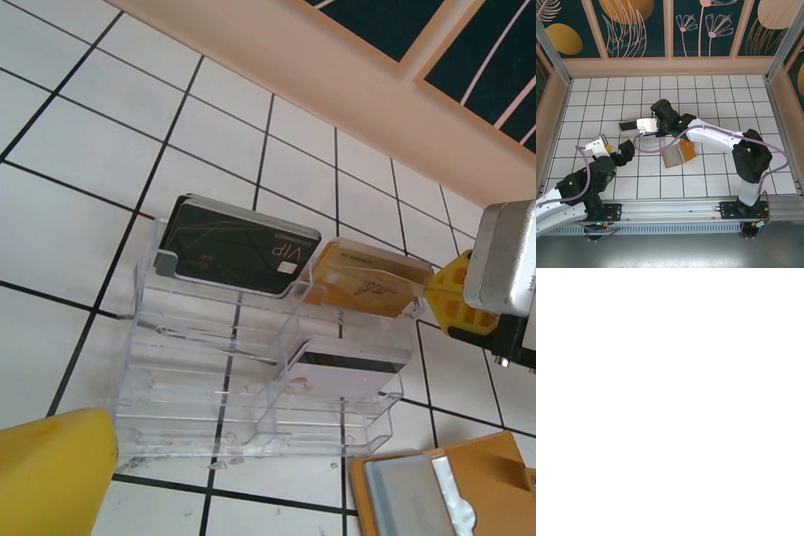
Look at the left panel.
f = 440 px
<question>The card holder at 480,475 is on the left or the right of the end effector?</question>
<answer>right</answer>
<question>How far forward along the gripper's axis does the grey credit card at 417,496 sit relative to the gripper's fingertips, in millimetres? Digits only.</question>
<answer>155</answer>
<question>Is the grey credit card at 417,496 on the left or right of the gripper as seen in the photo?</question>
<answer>right</answer>
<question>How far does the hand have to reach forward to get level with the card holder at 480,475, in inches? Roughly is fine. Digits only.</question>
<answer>7</answer>
